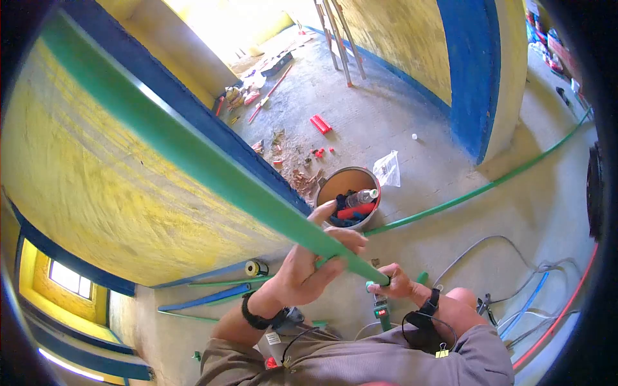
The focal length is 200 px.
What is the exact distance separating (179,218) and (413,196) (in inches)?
38.43

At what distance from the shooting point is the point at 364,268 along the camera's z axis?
0.292m

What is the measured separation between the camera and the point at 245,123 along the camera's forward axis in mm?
2039

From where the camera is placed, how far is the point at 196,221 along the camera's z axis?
631mm

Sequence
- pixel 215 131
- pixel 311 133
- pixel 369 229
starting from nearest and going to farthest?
pixel 215 131 → pixel 369 229 → pixel 311 133

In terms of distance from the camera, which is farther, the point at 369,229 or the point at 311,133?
the point at 311,133

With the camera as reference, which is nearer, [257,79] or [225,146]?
[225,146]

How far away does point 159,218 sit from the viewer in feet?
1.893

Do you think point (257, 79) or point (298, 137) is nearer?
point (298, 137)

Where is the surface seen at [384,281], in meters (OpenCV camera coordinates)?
(0.187, 0.202, 0.379)

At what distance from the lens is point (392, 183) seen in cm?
87.2

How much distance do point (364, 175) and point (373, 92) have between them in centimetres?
77.1

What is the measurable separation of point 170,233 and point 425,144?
128.9cm

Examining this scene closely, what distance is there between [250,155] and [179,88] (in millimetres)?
340

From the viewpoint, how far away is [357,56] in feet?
3.985

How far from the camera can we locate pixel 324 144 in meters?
1.261

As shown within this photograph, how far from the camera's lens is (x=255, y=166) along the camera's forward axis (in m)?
0.678

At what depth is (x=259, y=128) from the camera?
178.1cm

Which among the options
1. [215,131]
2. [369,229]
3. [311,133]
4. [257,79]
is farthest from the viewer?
[257,79]

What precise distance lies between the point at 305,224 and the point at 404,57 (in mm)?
1345

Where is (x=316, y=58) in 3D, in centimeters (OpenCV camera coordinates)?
(20.1, -167.0, 207.5)

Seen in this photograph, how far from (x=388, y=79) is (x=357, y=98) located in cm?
31.5

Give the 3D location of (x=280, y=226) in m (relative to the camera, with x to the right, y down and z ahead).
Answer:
(-0.017, 0.030, 0.164)
